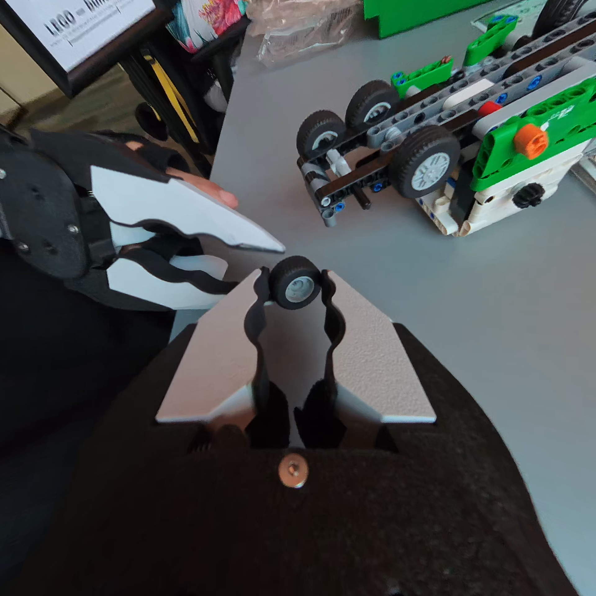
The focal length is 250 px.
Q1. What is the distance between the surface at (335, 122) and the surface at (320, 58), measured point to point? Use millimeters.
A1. 337 mm.

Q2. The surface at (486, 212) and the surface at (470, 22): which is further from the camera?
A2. The surface at (470, 22).

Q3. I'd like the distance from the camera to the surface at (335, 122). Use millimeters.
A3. 139 mm.

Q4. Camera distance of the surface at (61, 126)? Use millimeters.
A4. 2871 mm.

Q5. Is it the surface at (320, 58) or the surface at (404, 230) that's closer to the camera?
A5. The surface at (404, 230).

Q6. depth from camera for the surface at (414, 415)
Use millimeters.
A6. 63 mm.

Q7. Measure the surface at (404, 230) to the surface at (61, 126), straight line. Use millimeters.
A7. 4314 mm.

